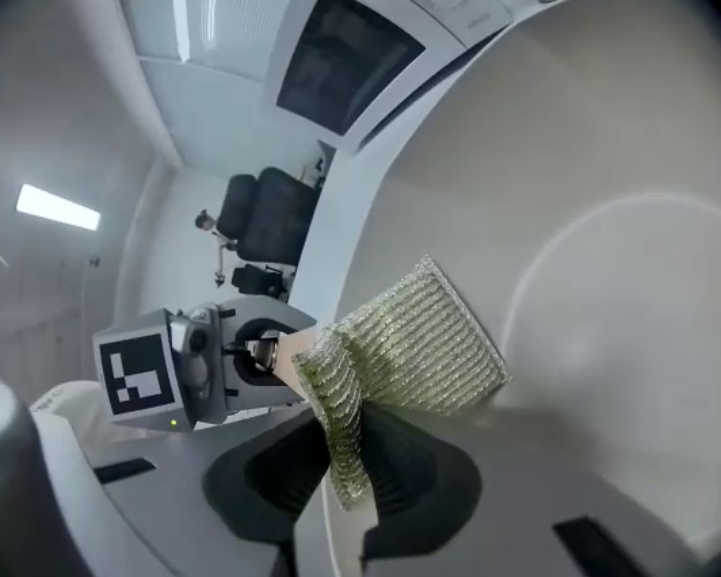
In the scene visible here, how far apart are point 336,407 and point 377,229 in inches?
3.99

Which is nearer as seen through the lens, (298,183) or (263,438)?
(263,438)

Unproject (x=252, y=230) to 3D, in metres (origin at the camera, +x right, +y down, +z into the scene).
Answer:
(-0.539, -0.297, 0.941)

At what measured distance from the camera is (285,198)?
0.963 meters

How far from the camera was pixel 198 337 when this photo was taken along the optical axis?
13.0 centimetres

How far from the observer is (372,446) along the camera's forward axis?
8.5 centimetres

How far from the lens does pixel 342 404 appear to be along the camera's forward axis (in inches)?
3.59

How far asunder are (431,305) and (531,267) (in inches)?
2.73

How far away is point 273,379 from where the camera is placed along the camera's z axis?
0.151 metres

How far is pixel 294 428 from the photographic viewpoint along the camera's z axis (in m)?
0.069

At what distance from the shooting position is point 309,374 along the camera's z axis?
91mm

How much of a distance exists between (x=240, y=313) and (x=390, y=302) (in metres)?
0.125

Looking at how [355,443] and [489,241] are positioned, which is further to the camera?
[489,241]

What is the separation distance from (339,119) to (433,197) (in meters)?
0.396

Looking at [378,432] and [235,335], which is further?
[235,335]

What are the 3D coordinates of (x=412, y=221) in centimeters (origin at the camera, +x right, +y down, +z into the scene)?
(3.2, -4.2, 12.4)

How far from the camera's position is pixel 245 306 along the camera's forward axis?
158 millimetres
